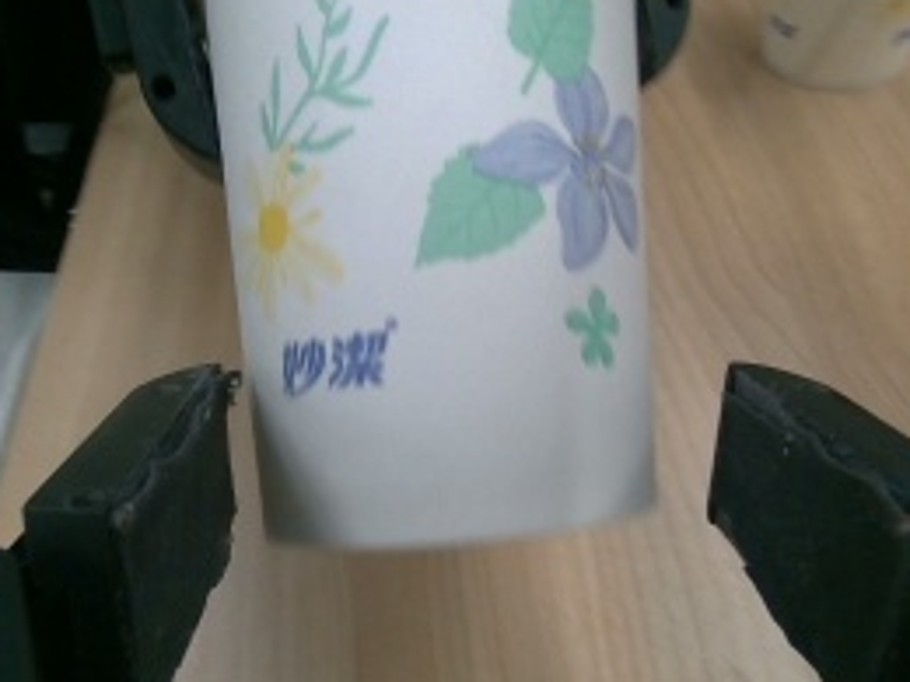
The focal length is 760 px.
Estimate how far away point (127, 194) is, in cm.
32.0
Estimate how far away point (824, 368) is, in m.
0.22
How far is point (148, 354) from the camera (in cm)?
26.5
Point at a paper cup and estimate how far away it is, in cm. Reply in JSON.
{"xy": [425, 82], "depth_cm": 9.0}
